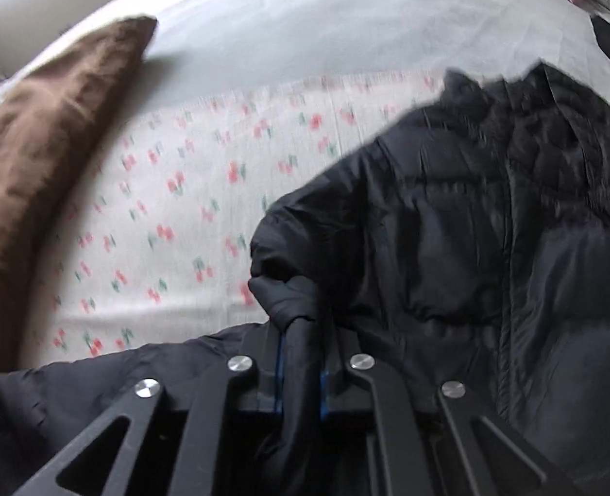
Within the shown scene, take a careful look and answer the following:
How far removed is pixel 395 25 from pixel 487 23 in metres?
0.149

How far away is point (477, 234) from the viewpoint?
14.9 cm

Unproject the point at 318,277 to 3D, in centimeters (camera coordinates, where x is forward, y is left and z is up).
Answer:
(11.9, -0.5, -1.2)

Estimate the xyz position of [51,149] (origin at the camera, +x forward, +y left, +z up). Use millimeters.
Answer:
(193, 242, 90)

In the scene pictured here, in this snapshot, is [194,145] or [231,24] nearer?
[194,145]

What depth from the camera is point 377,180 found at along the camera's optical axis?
0.523ft

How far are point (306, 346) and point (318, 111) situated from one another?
0.170m

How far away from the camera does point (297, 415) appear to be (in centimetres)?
7.0

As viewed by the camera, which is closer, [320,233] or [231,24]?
[320,233]

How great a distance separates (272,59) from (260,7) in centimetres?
15.4

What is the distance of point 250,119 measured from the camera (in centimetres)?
20.3

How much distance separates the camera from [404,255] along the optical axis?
0.146m

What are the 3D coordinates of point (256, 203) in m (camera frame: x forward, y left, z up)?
(0.174, 0.029, 0.026)

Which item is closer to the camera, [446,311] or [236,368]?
[236,368]

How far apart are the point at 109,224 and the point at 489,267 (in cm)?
25.5

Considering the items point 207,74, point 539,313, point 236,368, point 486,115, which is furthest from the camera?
point 207,74

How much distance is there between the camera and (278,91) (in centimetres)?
21.0

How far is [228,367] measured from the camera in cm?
7.5

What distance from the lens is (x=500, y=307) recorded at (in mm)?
137

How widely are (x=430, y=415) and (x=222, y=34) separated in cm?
36.8

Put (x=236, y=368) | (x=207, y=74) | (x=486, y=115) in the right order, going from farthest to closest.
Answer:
(x=207, y=74)
(x=486, y=115)
(x=236, y=368)

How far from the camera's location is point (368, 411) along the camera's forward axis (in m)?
0.066

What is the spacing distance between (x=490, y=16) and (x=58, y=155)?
551mm
